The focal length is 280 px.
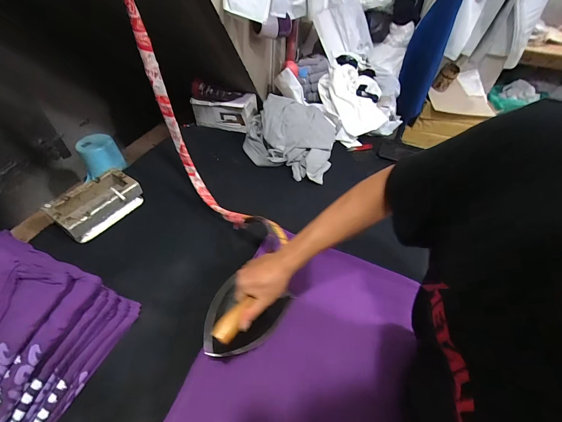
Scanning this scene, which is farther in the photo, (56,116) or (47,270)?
(56,116)

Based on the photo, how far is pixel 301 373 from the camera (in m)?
0.56

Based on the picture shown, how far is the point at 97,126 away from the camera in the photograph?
1.32m

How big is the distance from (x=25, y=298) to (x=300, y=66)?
1126 millimetres

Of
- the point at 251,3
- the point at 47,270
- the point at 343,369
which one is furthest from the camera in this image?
the point at 251,3

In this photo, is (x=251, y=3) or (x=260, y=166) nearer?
(x=251, y=3)

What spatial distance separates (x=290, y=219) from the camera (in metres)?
1.19

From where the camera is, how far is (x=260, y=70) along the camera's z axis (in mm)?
1072

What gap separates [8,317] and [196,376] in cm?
32.4

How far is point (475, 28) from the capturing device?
4.579 ft

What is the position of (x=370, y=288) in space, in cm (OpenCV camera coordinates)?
(22.3, 19.3, 69.1)

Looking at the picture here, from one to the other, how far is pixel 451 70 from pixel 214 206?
1.45m

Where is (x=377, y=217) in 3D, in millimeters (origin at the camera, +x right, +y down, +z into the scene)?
(175, 13, 500)

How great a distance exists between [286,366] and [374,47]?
1.54m

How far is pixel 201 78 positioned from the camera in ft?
3.29

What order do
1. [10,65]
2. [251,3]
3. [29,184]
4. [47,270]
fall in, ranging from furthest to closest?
[29,184] > [10,65] > [251,3] > [47,270]

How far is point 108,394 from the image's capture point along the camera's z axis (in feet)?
1.61

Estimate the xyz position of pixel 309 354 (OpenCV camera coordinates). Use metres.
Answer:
(0.059, 0.302, 0.581)

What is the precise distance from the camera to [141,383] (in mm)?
517

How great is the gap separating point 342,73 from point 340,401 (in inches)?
44.01

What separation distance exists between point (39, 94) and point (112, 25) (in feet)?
1.43

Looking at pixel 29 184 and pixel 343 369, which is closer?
pixel 343 369

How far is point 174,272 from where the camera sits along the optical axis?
2.220 ft
